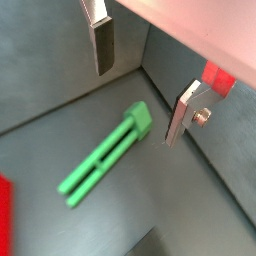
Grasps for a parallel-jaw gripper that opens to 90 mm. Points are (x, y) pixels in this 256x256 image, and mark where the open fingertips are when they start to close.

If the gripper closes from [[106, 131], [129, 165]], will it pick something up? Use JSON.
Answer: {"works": true}

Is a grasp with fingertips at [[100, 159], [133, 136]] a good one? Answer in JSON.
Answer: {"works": false, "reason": "too_narrow"}

